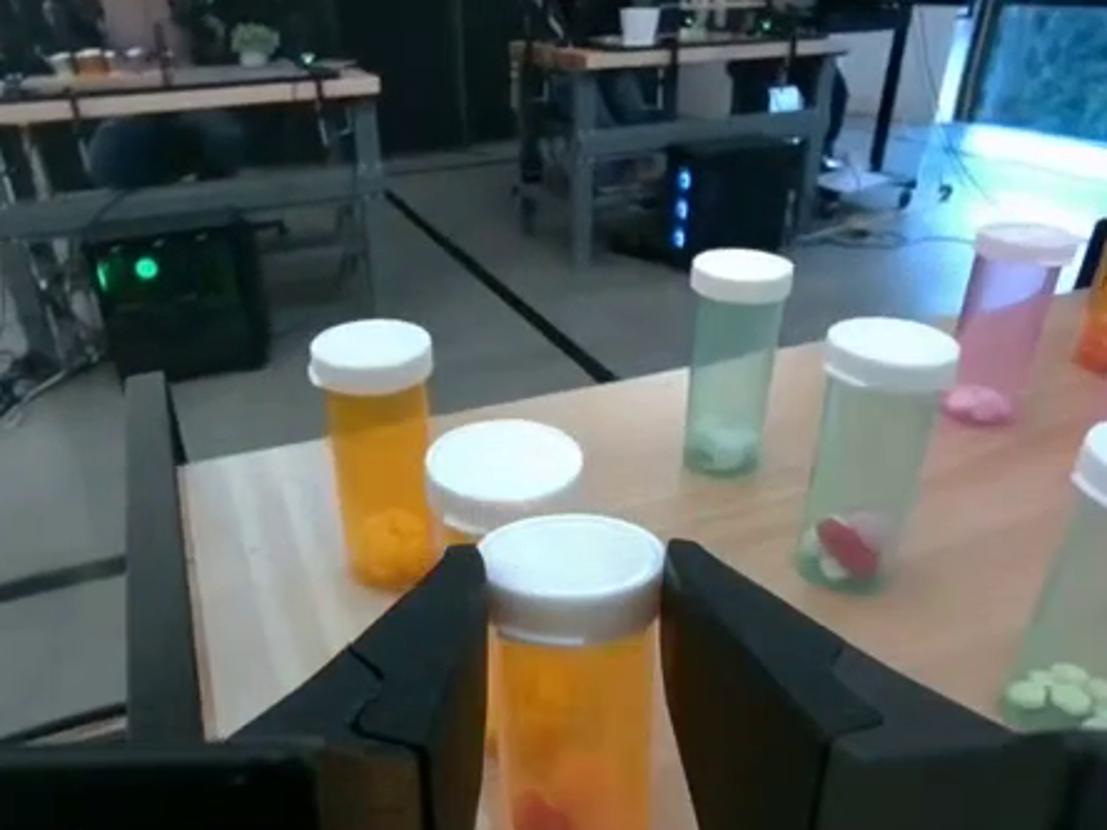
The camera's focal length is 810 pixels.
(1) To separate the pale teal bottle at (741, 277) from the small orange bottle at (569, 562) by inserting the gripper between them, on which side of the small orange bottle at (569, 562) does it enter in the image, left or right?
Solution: right
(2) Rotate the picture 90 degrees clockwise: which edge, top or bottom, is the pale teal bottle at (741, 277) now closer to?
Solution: bottom
